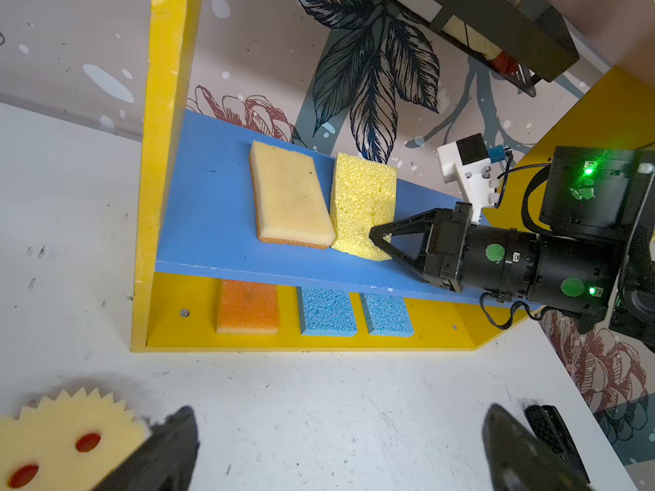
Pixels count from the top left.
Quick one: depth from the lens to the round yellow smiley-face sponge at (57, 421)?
226 millimeters

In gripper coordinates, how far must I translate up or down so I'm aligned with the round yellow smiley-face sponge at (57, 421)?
123 millimeters down

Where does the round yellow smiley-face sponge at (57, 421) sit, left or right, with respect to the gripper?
Left

